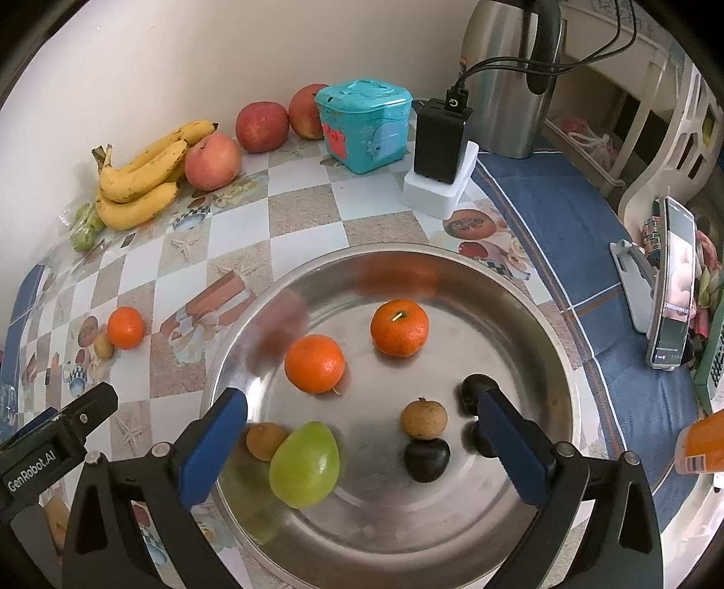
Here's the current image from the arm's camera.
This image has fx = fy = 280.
What's the spatial distance between the point at (574, 214) and the point at (550, 232)? Measure in m. roughly 0.066 meters
Is it the case that the point at (351, 530) is closer to the camera than the point at (550, 232)? Yes or no? yes
Tell me the distance from the viewpoint to the point at (183, 227). Measure in m. roughly 0.256 meters
For this image, determine the depth of the point at (318, 343). Measure in m. roughly 0.162 meters
